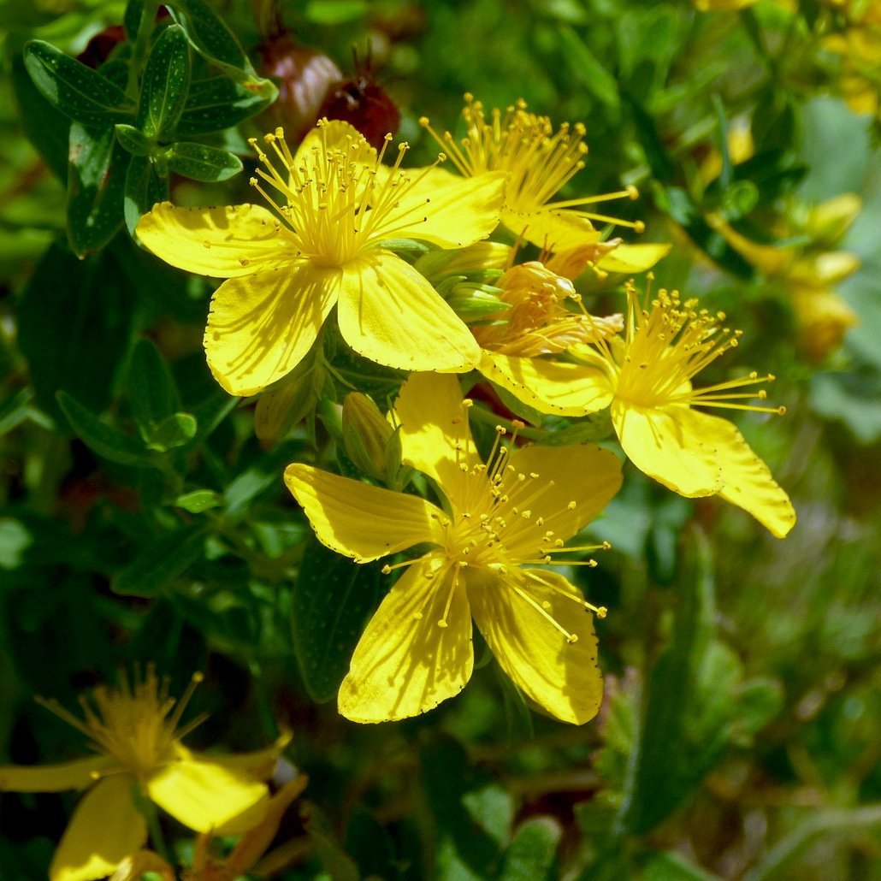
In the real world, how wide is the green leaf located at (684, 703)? Around 0.3 in
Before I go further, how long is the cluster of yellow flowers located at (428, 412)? Around 1.7 in
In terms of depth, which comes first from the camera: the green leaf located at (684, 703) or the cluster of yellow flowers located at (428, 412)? The cluster of yellow flowers
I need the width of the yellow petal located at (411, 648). Around 0.3 in
